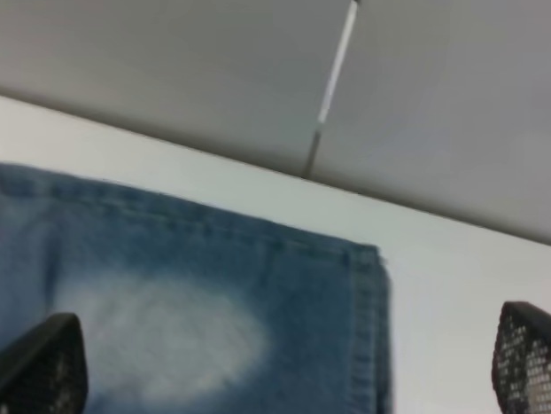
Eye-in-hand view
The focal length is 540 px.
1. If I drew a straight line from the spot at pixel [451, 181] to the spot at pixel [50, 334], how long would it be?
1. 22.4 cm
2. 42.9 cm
2
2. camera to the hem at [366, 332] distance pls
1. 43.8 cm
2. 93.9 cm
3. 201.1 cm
1
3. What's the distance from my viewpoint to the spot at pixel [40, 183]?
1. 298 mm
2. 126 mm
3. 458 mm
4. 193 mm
3
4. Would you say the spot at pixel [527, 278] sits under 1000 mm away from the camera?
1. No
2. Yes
2
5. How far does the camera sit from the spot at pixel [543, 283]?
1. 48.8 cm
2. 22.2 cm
1
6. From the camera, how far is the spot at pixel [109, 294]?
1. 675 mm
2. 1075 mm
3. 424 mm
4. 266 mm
3
